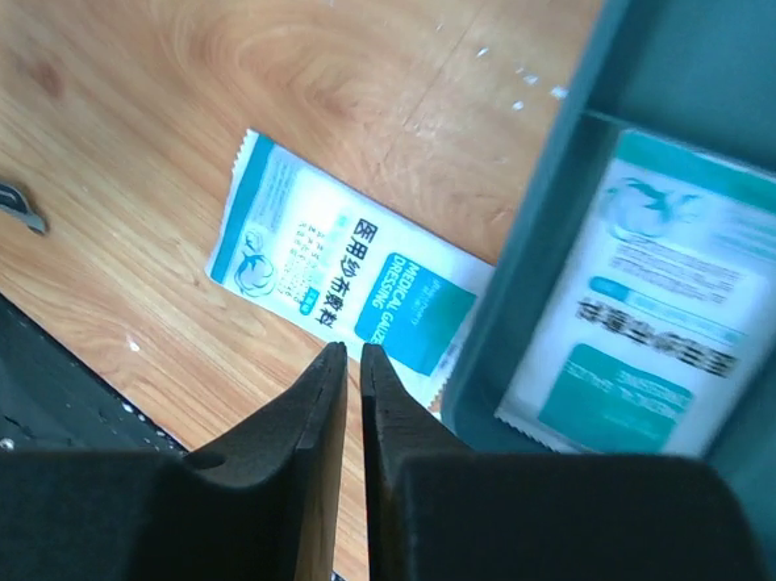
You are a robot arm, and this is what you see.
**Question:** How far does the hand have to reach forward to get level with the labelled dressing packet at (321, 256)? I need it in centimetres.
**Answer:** 5 centimeters

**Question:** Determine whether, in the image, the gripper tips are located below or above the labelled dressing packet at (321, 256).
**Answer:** below

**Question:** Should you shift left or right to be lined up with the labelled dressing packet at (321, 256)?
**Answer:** left

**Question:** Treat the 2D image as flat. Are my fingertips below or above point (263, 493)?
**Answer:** above

